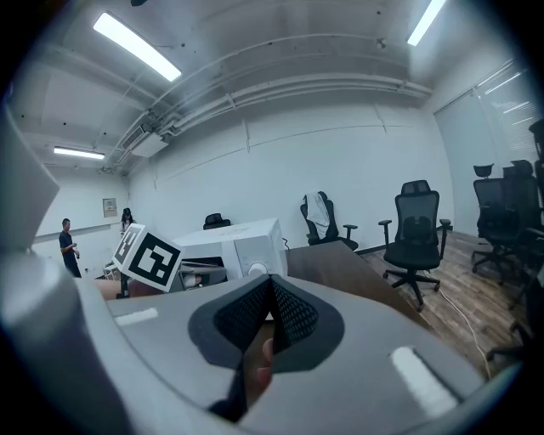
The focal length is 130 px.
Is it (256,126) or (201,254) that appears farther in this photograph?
(256,126)

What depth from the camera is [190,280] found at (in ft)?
0.548

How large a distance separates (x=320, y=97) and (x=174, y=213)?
3.722m

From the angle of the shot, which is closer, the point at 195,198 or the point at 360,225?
the point at 360,225

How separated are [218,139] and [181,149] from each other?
99.5 cm

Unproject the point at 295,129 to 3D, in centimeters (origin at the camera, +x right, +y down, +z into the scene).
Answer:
(38.2, -138.7, 188.6)

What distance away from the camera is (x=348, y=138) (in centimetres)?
173.6

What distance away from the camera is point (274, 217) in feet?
6.695

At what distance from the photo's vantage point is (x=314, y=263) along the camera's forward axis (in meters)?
0.576

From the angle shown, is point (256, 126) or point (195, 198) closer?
point (256, 126)

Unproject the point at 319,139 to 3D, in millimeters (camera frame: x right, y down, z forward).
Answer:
(751, -1183, 1828)

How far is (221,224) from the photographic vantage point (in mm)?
2073

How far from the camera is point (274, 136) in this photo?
6.428ft

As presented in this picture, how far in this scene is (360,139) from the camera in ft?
5.555

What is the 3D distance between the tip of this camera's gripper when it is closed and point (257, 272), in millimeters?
179

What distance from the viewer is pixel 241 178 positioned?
2.106 meters

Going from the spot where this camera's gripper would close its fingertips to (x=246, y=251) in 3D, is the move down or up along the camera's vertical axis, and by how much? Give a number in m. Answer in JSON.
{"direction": "down", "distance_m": 0.031}

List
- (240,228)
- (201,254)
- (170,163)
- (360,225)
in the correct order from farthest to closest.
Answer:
(170,163) → (360,225) → (240,228) → (201,254)

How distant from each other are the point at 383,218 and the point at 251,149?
2.500m

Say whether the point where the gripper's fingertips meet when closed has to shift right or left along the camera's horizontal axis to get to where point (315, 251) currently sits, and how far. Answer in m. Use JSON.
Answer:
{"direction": "right", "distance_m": 0.267}

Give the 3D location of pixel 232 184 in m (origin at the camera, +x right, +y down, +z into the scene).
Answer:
(-0.686, -0.500, 2.144)

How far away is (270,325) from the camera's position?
0.899ft

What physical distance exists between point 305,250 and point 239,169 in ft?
5.992

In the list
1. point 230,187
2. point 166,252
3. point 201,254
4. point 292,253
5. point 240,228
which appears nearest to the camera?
point 166,252

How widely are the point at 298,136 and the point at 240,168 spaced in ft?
3.607

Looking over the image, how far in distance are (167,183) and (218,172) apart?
1.465m

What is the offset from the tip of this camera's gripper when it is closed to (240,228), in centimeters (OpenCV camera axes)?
(-10.3, -0.2, 34.0)
